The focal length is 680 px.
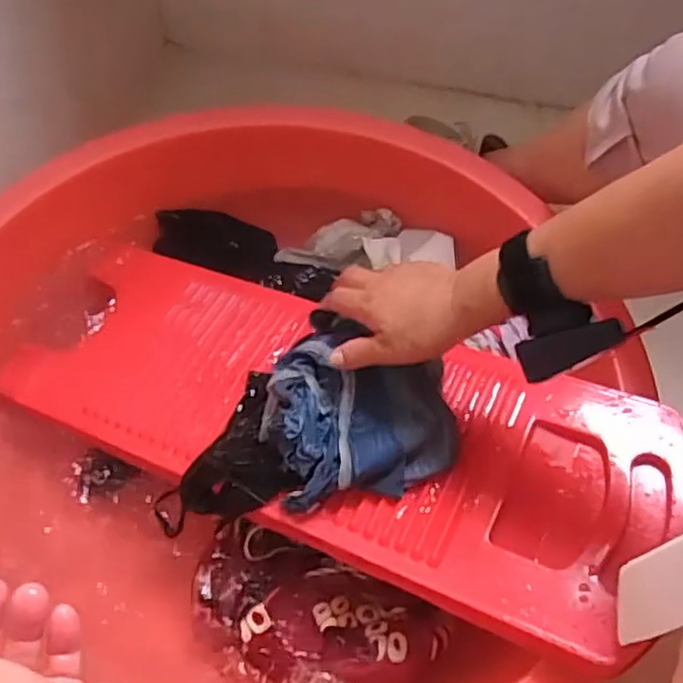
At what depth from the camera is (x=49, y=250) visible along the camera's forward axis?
75.0cm

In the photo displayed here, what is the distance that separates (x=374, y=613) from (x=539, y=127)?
2.551ft

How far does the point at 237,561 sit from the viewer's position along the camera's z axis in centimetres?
60.0

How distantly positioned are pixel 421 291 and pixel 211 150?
37.2 cm

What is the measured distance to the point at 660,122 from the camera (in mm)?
535

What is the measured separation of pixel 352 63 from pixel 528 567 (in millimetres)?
817

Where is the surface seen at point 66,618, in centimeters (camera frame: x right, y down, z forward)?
(-12.5, 12.6, 31.2)

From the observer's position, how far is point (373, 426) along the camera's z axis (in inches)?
21.20

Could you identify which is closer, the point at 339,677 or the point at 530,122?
the point at 339,677

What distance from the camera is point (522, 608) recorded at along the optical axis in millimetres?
480

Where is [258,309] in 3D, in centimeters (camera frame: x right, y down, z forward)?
(-8.3, -3.3, 68.3)

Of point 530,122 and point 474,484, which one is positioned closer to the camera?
point 474,484

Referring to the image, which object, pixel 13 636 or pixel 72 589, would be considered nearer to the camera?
pixel 13 636

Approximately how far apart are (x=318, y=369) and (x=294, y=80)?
2.297ft

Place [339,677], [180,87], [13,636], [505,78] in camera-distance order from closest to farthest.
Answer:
[13,636] < [339,677] < [505,78] < [180,87]

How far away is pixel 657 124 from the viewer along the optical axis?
53.7cm

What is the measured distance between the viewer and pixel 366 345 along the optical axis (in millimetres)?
519

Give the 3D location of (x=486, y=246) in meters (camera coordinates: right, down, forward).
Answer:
(0.163, -0.106, 0.755)

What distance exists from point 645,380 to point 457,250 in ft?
0.938

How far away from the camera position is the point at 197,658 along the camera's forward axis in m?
0.580

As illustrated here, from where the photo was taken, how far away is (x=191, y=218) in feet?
2.564

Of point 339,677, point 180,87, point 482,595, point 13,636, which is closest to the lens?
point 13,636

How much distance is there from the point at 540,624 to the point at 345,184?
1.698ft
